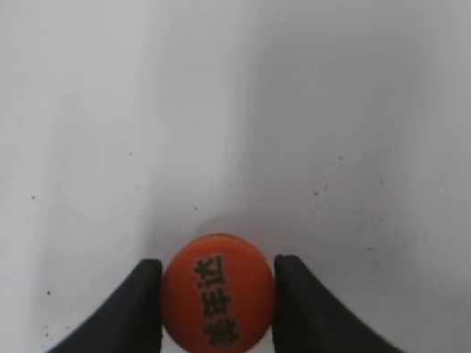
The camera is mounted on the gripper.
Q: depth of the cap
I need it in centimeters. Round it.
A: It's roughly 10 centimeters from the lens.
